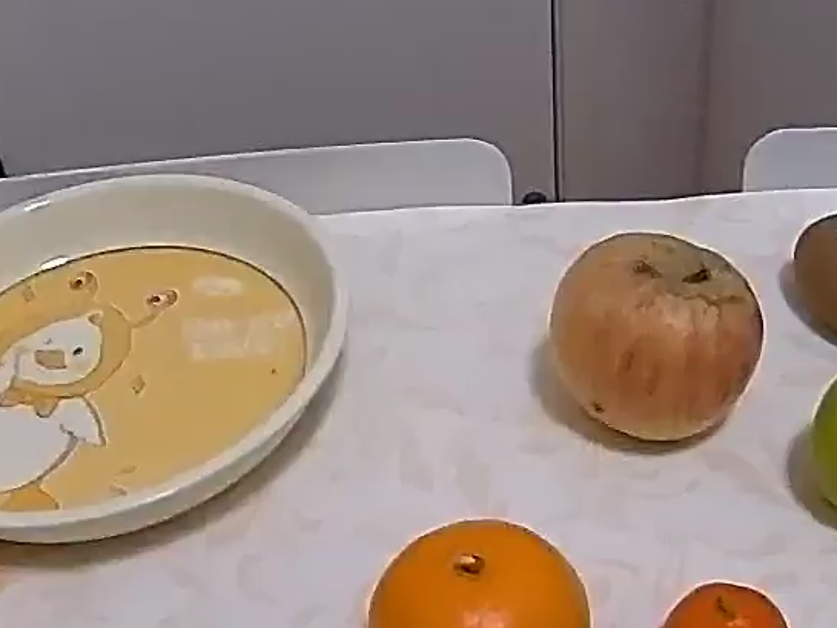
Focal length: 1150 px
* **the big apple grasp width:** 72 millimetres
